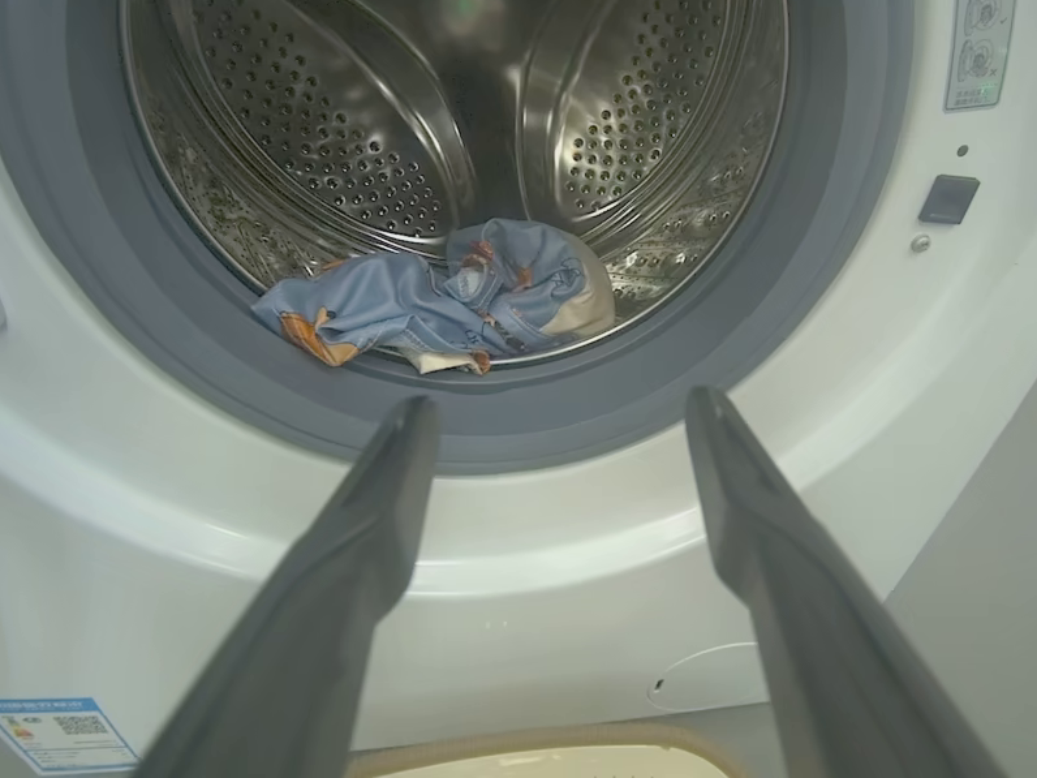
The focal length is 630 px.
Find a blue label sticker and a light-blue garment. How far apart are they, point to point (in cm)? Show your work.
Blue label sticker: at (56, 727), depth ≈ 37.6 cm
Light-blue garment: at (480, 310), depth ≈ 38.2 cm
Difference in the image plane ≈ 37.3 cm
Depth difference = 38.2 - 37.6 = 0.6 cm
Total distance = sqrt(difference in the image plane^2 + depth difference^2) = sqrt(37.3^2 + 0.6^2) = 37.3 cm
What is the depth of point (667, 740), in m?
0.381
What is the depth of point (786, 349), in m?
0.321
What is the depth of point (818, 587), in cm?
6.6
